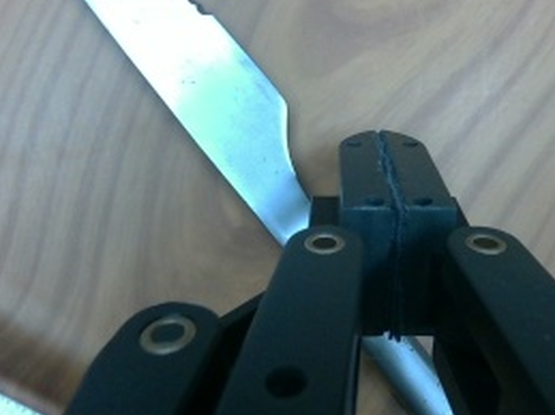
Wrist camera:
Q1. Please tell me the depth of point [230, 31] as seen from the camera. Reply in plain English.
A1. Along the camera's viewing axis, point [230, 31] is 10.9 cm out.

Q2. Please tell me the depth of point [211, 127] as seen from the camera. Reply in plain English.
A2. Along the camera's viewing axis, point [211, 127] is 10.8 cm out.

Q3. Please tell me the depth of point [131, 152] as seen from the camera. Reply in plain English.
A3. Along the camera's viewing axis, point [131, 152] is 10.9 cm out.

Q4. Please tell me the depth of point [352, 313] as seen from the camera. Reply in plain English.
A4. Along the camera's viewing axis, point [352, 313] is 6.0 cm out.

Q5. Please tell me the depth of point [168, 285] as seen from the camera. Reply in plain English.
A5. Along the camera's viewing axis, point [168, 285] is 10.9 cm out.

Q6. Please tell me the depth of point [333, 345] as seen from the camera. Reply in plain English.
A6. Along the camera's viewing axis, point [333, 345] is 5.5 cm out.

